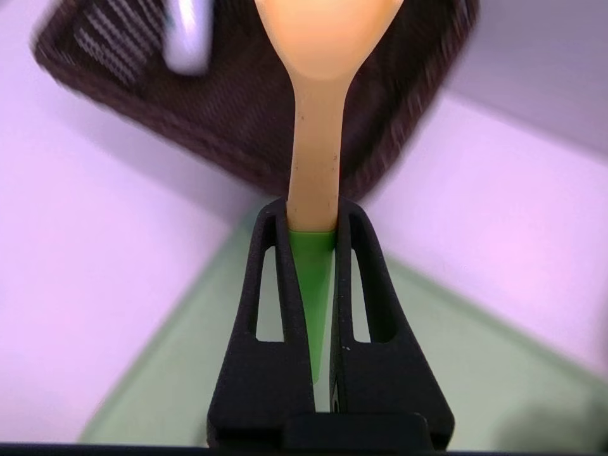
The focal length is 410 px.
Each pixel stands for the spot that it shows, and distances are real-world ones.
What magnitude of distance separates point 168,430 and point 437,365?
0.649ft

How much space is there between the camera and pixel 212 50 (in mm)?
397

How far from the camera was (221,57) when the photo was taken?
393mm

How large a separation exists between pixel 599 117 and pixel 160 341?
0.37 metres

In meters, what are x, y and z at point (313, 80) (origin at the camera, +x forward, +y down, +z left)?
(0.081, -0.029, -0.002)

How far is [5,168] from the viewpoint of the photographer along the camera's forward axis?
1.241 feet

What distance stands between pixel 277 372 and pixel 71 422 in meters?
0.32

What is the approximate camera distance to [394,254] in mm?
325

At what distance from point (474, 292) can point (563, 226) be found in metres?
0.09

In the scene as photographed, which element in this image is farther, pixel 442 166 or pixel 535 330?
pixel 442 166

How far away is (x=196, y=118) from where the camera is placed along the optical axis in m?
0.37

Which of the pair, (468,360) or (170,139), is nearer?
(170,139)

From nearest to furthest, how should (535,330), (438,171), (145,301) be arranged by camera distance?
(535,330)
(145,301)
(438,171)

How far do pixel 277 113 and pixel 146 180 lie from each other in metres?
0.13

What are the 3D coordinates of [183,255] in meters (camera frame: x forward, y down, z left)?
(0.336, 0.023, 0.101)

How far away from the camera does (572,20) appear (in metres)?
0.27

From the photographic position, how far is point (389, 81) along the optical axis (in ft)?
1.19

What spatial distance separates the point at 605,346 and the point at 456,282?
0.336 ft

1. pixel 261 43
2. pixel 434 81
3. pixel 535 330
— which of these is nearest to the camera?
pixel 434 81

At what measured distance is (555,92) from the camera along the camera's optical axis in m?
0.32

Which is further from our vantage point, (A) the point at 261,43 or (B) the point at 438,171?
(A) the point at 261,43

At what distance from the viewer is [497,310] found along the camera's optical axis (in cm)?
30.7

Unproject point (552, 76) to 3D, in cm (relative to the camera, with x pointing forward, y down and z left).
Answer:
(31.0, -10.9, -17.8)
